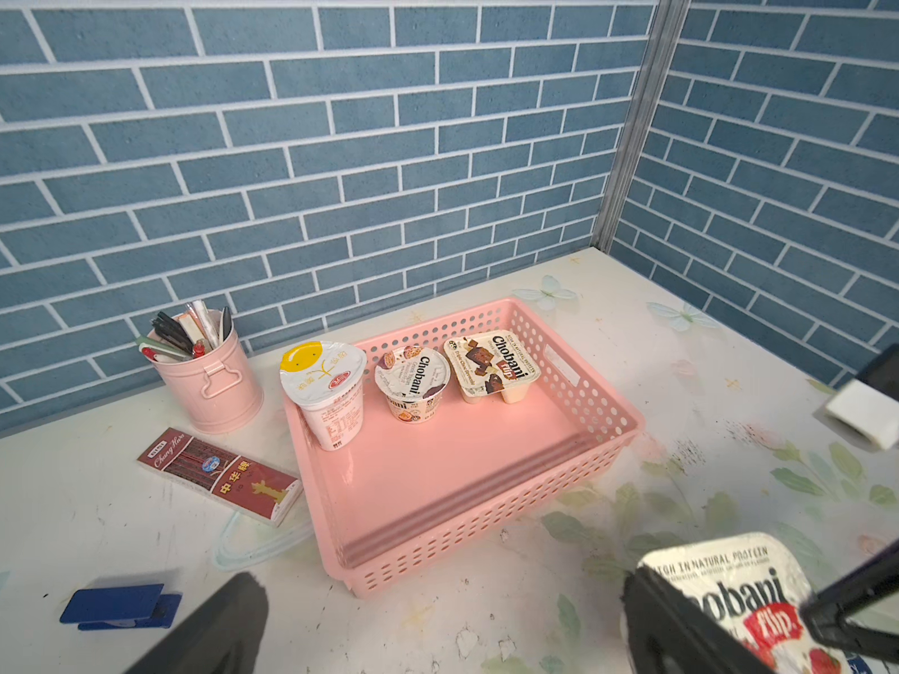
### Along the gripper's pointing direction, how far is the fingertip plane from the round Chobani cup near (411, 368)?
Roughly 36.0 cm

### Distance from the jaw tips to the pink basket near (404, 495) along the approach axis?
Roughly 25.0 cm

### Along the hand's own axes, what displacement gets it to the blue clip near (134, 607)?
Left 26.4 cm; down 23.3 cm; forward 13.6 cm

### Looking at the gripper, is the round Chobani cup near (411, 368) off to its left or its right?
Left

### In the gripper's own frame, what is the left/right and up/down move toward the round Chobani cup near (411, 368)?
Left 3.9 cm; down 13.7 cm

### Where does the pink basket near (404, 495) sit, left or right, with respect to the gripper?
Left

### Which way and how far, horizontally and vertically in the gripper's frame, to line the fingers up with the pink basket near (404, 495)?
Left 4.2 cm; down 22.7 cm

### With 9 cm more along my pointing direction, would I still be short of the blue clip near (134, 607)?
Yes

